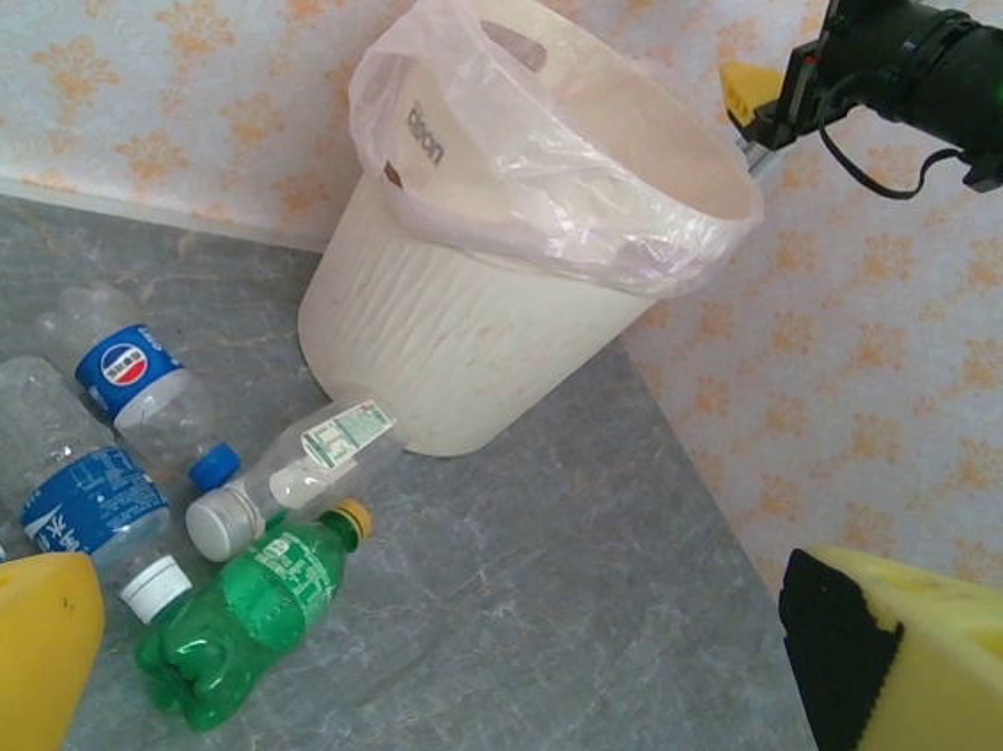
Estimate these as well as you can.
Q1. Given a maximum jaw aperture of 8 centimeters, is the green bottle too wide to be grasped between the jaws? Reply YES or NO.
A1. NO

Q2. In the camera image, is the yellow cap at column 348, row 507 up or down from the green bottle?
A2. Up

